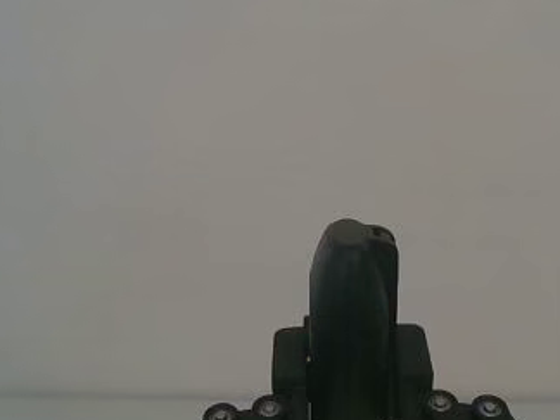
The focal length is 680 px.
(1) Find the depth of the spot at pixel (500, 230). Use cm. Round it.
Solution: 46 centimetres
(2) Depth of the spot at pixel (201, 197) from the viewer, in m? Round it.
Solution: 0.51 metres
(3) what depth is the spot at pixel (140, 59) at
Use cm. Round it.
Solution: 48 centimetres
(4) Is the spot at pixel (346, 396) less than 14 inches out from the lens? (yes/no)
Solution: Yes
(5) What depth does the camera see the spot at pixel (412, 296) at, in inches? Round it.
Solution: 20 inches
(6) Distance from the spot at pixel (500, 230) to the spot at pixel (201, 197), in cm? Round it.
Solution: 22 centimetres
